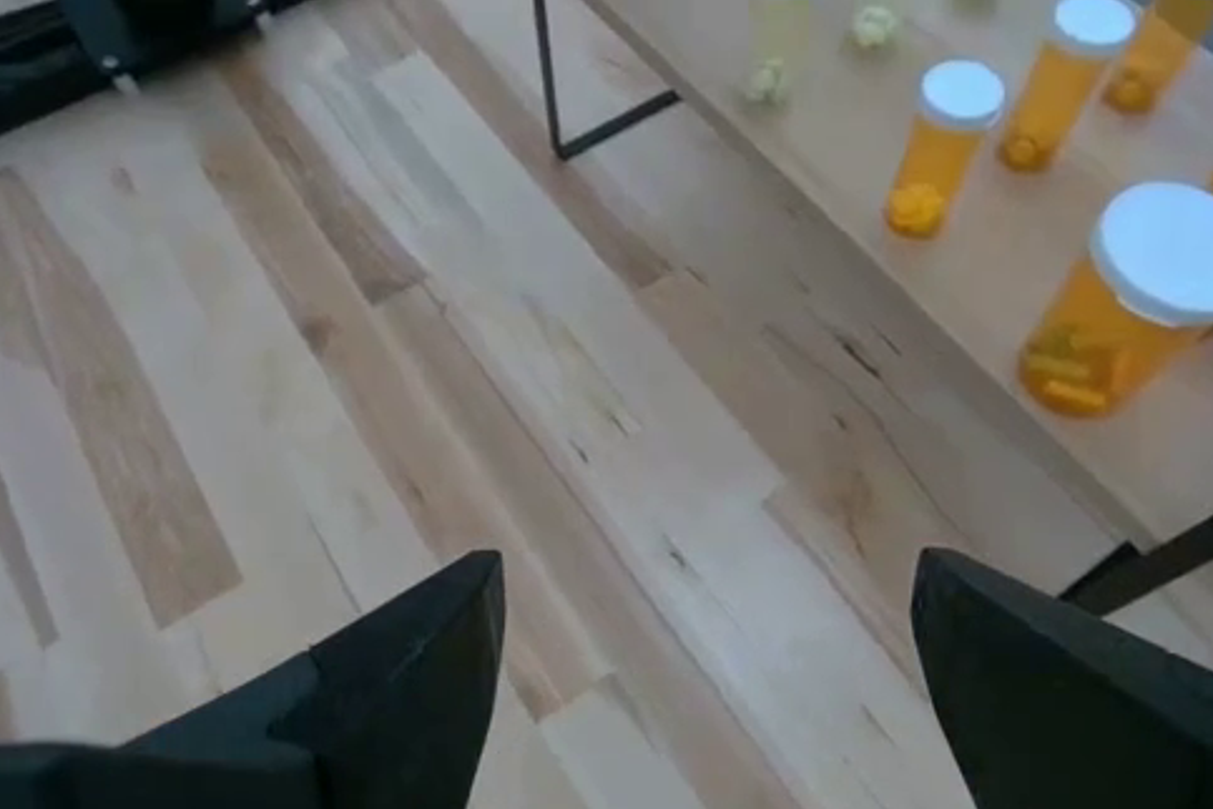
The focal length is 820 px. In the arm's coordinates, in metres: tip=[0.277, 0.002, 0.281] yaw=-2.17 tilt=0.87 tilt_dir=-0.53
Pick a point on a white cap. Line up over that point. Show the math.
White cap: pixel (1176, 249)
Going straight down, the gripper lands at: (711, 799)
Gap right in the image ~ 0.133 m
Gap up in the image ~ 0.120 m
Image right, in the arm's axes = (cos(yaw), sin(yaw)) = (cos(-2.17), sin(-2.17)) = (-0.564, -0.826)
Image up, in the arm's axes = (-sin(yaw), cos(yaw)) = (0.826, -0.564)
Move = gap right * image right + gap up * image up = 0.133 * (-0.564, -0.826) + 0.120 * (0.826, -0.564) = (0.024, -0.178) m
Goal = tip + move = (0.277, 0.002) + (0.024, -0.178) = (0.301, -0.176) m
Distance to move = sqrt(0.024**2 + (-0.178)**2) = 0.180 m
Lined up to begin with (within 0.02 m)? 0.180 >= 0.02, so no
